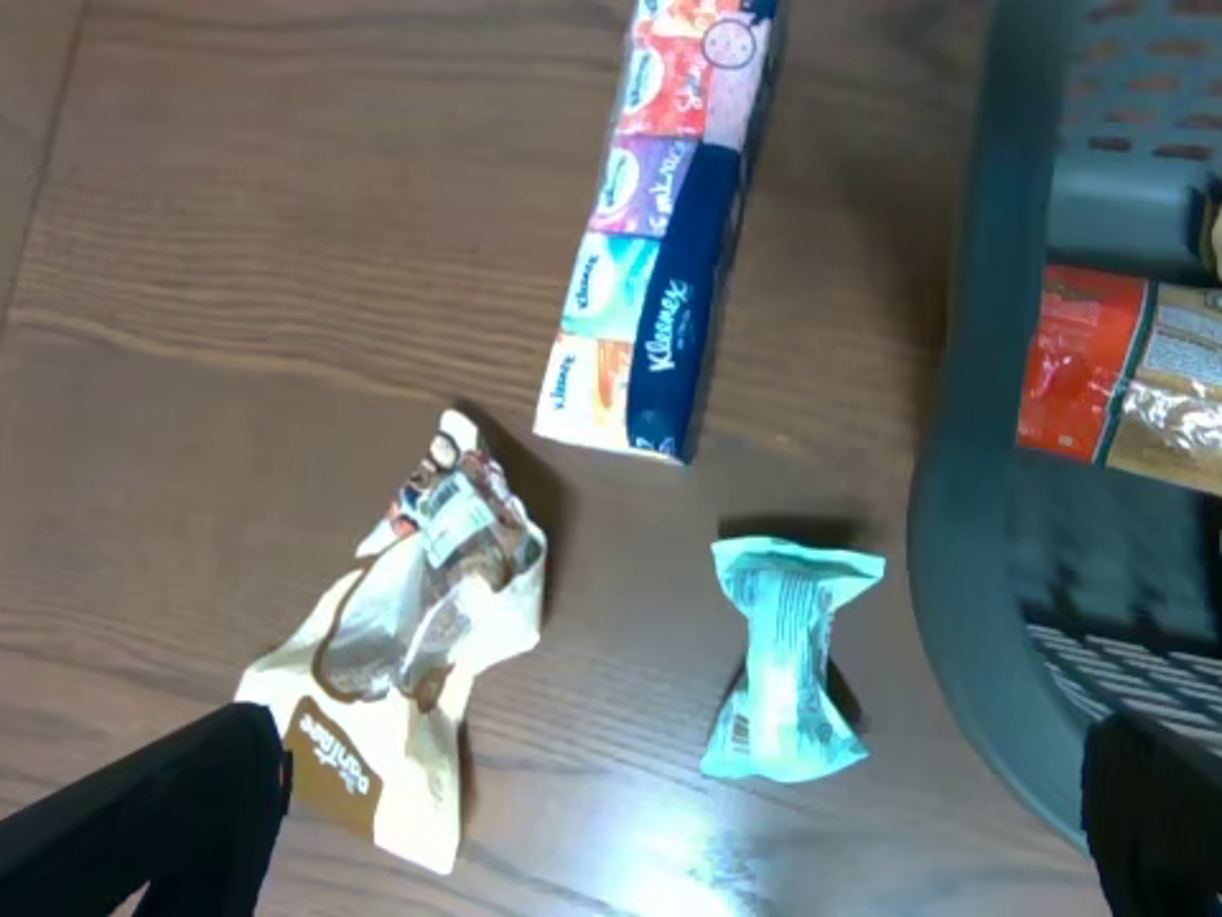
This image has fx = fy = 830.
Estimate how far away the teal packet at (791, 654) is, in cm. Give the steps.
Real span ≈ 11.1 cm
Edge pixels: (782, 781), (799, 547)
Span in pixels = √((799 − 782)² + (781 − 547)²) = 235 px
Distance from the camera = focal length × real span ÷ span in pixels = 830 × 11.1 ÷ 235 = 39.2 cm
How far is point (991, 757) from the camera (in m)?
0.159
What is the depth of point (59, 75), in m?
0.538
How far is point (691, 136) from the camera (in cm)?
41.7
